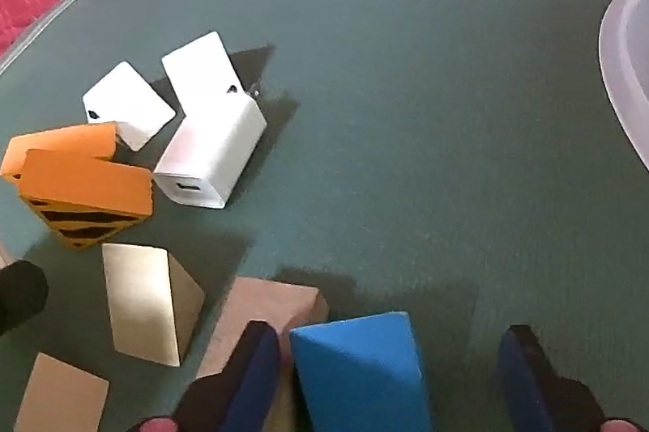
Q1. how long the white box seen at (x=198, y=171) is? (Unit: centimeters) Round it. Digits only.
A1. 5

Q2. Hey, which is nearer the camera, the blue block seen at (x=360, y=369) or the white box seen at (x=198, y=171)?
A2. blue block

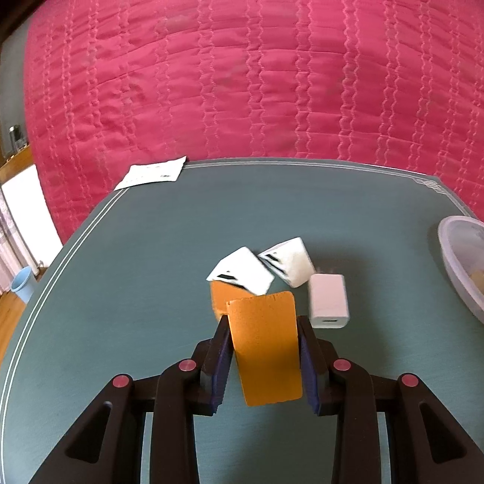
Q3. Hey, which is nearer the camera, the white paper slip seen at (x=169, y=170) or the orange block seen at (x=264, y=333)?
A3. orange block

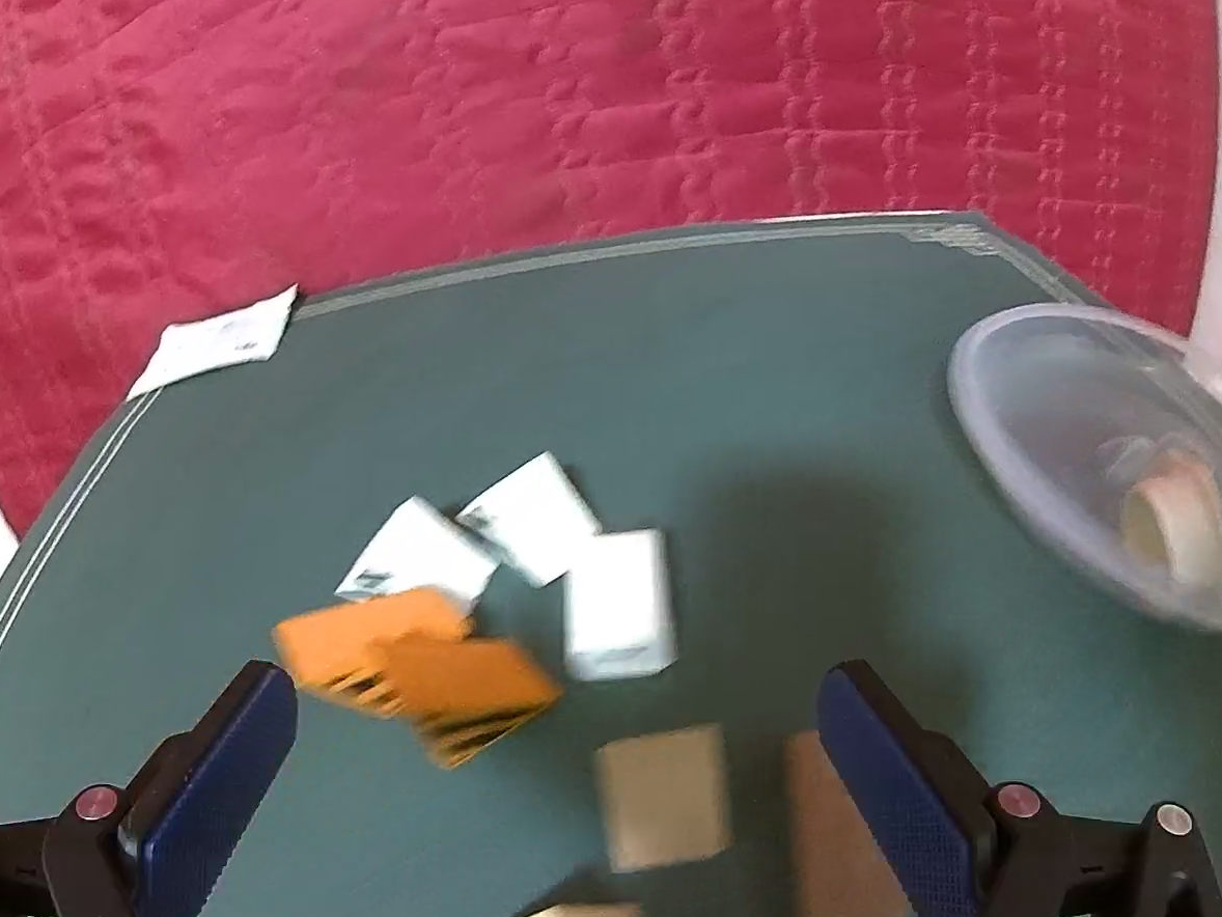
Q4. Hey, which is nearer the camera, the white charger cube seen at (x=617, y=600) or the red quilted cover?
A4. white charger cube

